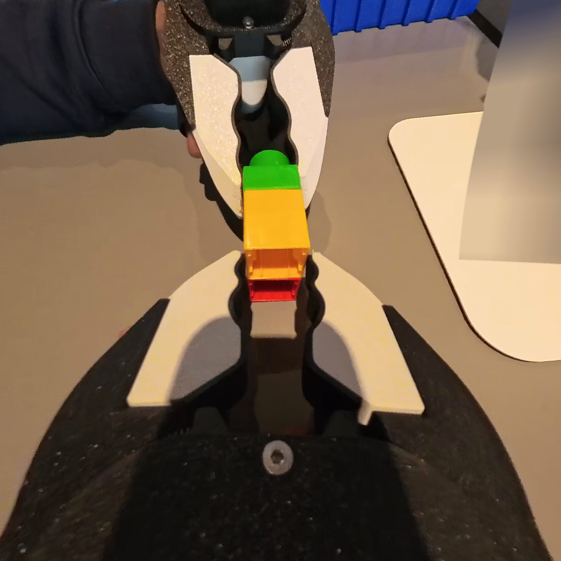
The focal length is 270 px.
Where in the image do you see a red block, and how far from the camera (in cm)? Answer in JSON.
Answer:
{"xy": [274, 289], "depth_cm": 16.4}

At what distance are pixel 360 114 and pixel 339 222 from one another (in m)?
0.142

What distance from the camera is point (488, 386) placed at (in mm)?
155

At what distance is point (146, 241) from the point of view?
20.6 cm

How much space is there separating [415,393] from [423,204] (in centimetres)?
18.5

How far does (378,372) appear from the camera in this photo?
73 mm

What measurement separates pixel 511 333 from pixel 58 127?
0.416 m

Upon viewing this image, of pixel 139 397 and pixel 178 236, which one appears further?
pixel 178 236

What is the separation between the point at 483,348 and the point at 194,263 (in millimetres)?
197

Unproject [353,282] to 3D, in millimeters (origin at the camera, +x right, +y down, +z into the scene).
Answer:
(29, 1, 106)

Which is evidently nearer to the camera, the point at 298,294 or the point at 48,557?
the point at 48,557

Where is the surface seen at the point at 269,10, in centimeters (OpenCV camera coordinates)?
(-0.7, -15.4, 14.6)

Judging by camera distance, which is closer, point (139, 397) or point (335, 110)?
point (139, 397)

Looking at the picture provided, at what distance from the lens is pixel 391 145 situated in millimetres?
241

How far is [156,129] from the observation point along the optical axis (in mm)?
267

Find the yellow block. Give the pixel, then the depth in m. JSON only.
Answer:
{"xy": [275, 219], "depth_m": 0.131}

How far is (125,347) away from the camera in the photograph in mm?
75

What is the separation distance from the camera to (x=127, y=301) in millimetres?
184

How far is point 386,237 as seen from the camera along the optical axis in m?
0.201
